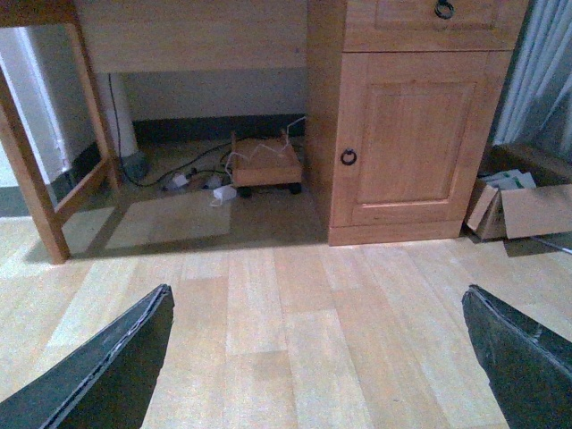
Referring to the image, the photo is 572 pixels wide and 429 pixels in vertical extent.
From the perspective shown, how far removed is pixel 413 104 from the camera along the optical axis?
34.75 inches

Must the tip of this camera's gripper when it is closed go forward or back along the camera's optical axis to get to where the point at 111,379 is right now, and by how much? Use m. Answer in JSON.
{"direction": "back", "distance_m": 0.029}

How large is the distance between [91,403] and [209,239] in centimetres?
105.4

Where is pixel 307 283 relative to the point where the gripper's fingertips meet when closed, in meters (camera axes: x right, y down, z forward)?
(0.046, 0.146, 0.823)

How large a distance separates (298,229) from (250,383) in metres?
0.555

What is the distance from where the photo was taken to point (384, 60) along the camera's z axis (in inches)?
32.26

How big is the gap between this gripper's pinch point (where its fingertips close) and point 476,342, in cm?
4.4

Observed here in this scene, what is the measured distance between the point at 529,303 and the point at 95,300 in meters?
1.056

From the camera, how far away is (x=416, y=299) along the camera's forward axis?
866 millimetres

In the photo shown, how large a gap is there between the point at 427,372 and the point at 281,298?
360 millimetres

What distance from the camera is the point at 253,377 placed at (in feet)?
2.265

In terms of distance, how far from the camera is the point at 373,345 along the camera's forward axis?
2.468 feet

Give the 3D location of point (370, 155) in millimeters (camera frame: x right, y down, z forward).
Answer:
(223, -167, 943)

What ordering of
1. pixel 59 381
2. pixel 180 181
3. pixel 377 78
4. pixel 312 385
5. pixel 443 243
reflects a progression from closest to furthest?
1. pixel 59 381
2. pixel 312 385
3. pixel 377 78
4. pixel 443 243
5. pixel 180 181

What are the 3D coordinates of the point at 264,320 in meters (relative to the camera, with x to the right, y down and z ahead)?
(-0.051, 0.233, 0.817)

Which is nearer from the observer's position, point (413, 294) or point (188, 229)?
point (413, 294)

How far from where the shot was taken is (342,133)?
2.969 feet

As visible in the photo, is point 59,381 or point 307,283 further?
point 307,283

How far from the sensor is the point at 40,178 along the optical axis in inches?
35.10

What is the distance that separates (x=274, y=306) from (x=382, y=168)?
18.31 inches

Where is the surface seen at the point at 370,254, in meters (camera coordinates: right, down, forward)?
(0.241, 0.102, 1.022)

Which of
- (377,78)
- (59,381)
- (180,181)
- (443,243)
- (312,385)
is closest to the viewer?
(59,381)

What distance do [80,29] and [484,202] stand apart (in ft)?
4.297

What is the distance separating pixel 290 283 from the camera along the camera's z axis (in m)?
0.925

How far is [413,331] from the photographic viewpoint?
0.783 metres

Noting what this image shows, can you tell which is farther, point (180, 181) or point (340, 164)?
point (180, 181)

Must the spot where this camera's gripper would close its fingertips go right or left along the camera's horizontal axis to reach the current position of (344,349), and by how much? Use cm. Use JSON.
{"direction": "right", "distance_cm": 11.4}
